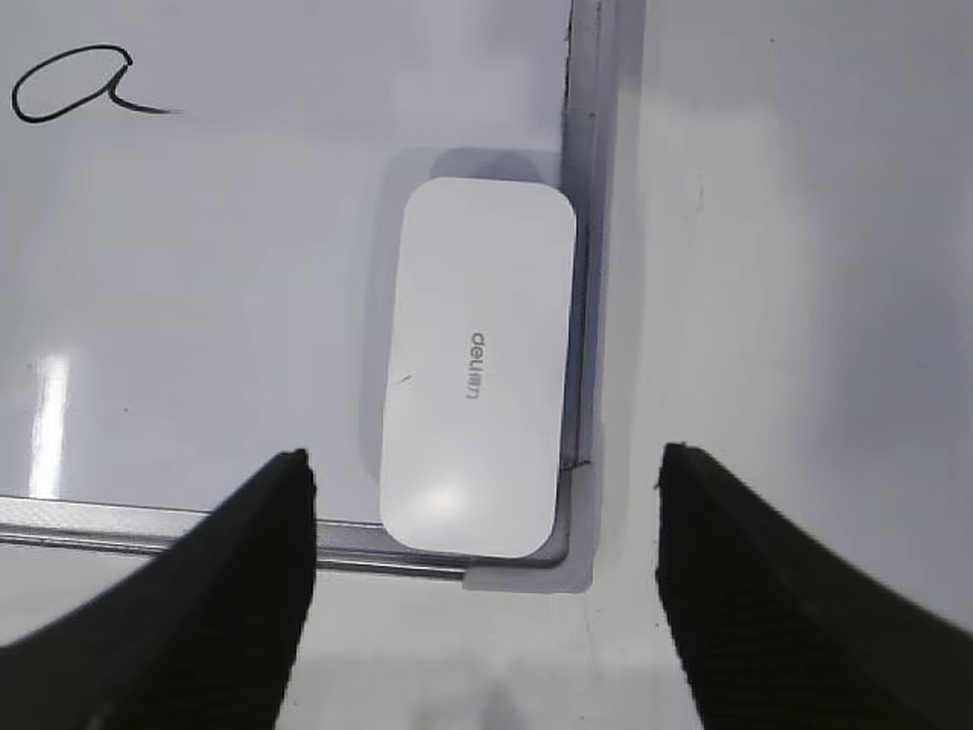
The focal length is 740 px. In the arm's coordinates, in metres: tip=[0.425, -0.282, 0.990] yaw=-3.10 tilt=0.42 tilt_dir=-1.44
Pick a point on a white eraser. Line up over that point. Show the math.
White eraser: pixel (475, 367)
Going straight down, the gripper lands at: (492, 408)
Gap right in the image ≈ -0.005 m
Gap up in the image ≈ 0.014 m
Image right, in the arm's axes = (cos(yaw), sin(yaw)) = (cos(-3.10), sin(-3.10)) = (-0.999, -0.042)
Image up, in the arm's axes = (-sin(yaw), cos(yaw)) = (0.042, -0.999)
Move = gap right * image right + gap up * image up = -0.005 * (-0.999, -0.042) + 0.014 * (0.042, -0.999) = (0.006, -0.014) m
New position = tip + move = (0.425, -0.282) + (0.006, -0.014) = (0.431, -0.296) m
Distance to move = sqrt(0.006^2 + (-0.014)^2) = 0.015 m
Lined up to begin with (within 0.02 m)? 0.015 < 0.02, so yes
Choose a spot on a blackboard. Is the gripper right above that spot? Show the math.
Blackboard: pixel (230, 304)
Going straight down, the gripper lands at: (492, 408)
Gap right in the image ≈ -0.105 m
Gap up in the image ≈ 0.038 m
Image right, in the arm's axes = (cos(yaw), sin(yaw)) = (cos(-3.10), sin(-3.10)) = (-0.999, -0.042)
Image up, in the arm's axes = (-sin(yaw), cos(yaw)) = (0.042, -0.999)
Move = gap right * image right + gap up * image up = -0.105 * (-0.999, -0.042) + 0.038 * (0.042, -0.999) = (0.106, -0.034) m
New position = tip + move = (0.425, -0.282) + (0.106, -0.034) = (0.531, -0.316) m
Distance to move = sqrt(0.106^2 + (-0.034)^2) = 0.111 m
Lined up (within 0.02 m)? 0.111 >= 0.02, so no
